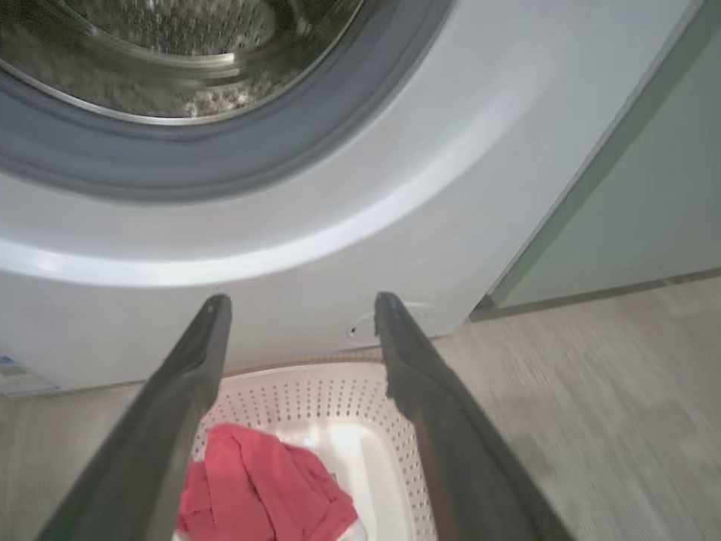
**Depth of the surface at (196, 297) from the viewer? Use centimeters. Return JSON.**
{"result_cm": 32.7}

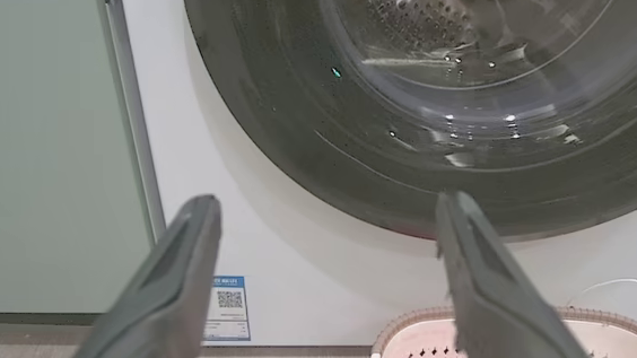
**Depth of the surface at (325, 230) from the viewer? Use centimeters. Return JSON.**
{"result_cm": 57.3}

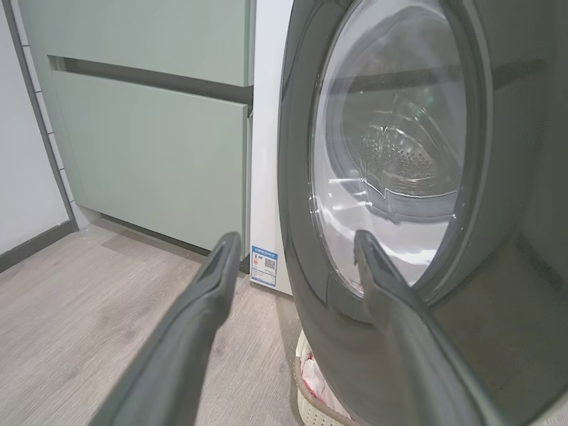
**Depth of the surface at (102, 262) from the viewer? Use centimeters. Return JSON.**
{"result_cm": 85.5}

